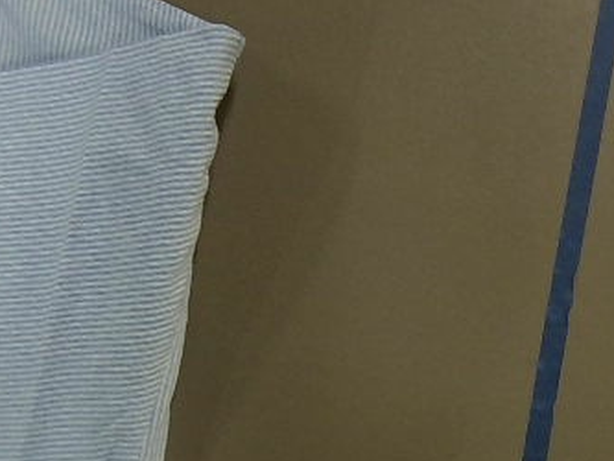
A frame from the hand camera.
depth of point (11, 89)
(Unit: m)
That's 0.370 meters.

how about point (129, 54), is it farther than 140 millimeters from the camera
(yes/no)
Yes

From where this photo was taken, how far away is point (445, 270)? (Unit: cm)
It's roughly 34.7 centimeters from the lens.

